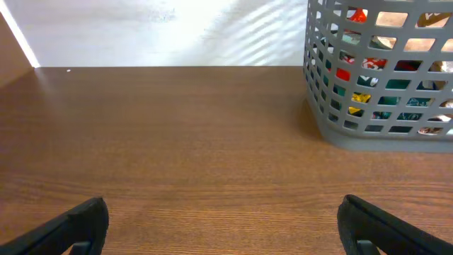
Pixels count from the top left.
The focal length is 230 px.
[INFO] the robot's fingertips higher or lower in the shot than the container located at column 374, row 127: lower
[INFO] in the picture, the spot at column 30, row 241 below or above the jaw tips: below
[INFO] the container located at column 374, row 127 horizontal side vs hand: right
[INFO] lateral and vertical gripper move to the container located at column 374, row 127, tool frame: right by 20.1 cm / down by 6.4 cm
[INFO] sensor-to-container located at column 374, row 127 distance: 31.0 cm
